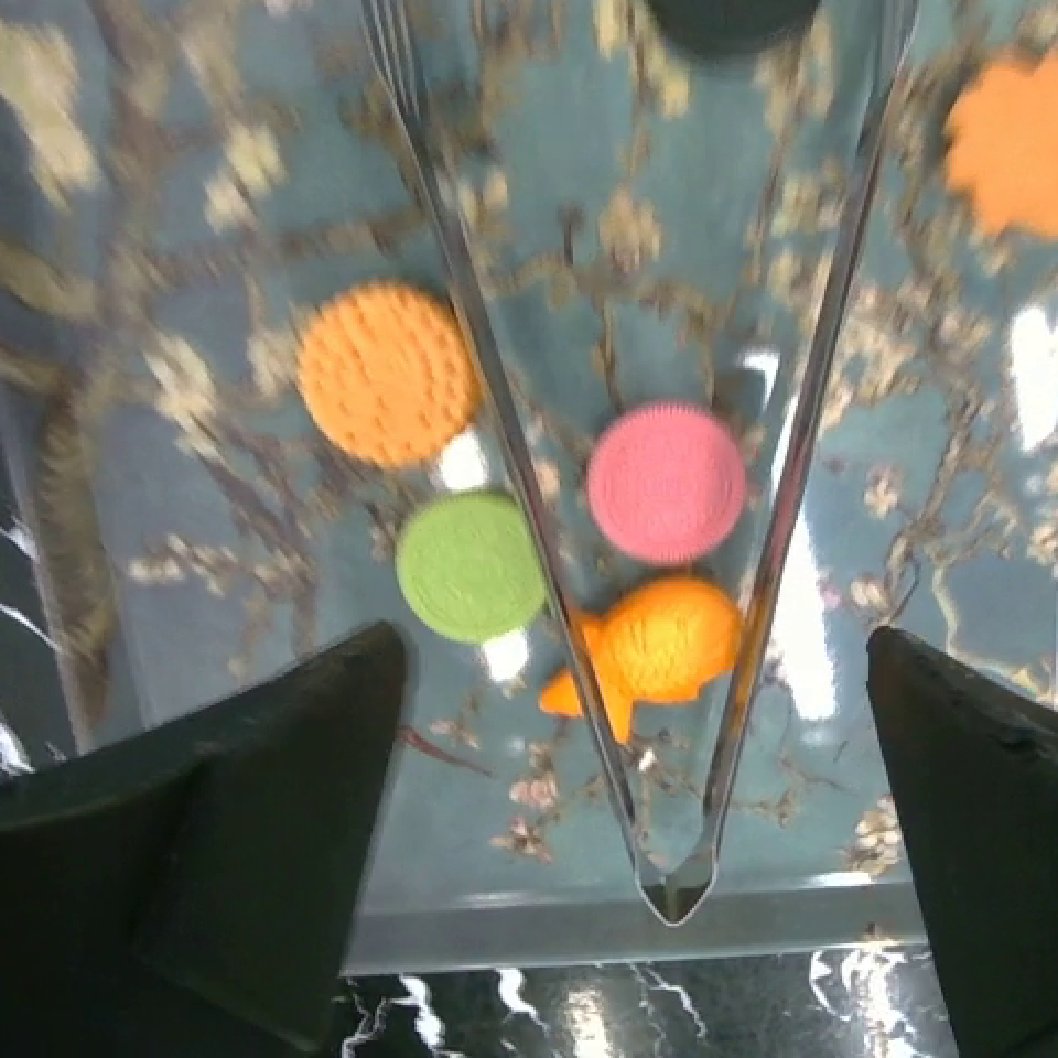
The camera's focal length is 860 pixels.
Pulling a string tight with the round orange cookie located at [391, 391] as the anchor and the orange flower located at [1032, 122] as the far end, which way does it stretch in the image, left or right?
right
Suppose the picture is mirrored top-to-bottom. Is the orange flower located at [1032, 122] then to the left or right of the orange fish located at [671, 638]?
right
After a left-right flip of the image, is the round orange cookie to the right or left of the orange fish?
right
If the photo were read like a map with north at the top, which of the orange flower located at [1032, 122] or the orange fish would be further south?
the orange fish
